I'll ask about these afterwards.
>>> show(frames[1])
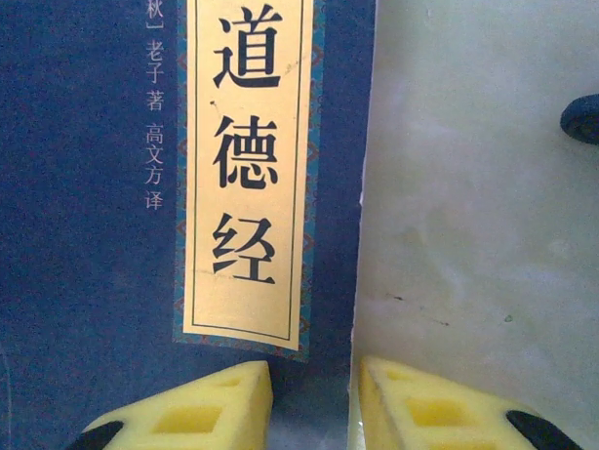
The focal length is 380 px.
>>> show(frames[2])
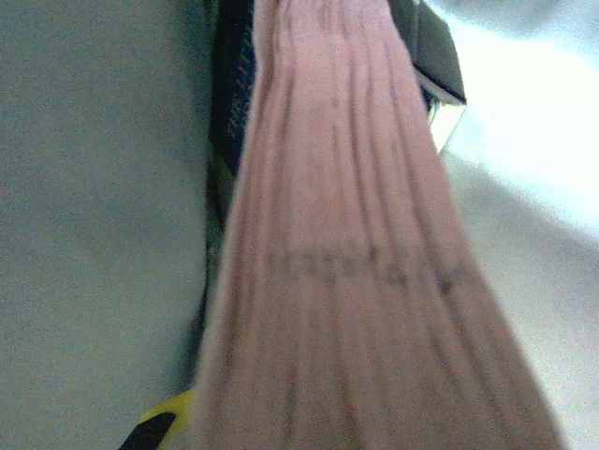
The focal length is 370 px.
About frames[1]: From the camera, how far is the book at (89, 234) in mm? 102 mm
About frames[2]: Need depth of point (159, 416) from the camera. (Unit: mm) 63 mm
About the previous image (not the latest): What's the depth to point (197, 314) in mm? 95 mm
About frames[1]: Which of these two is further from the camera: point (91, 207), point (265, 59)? Point (91, 207)
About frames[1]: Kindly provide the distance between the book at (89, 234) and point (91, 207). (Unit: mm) 8 mm
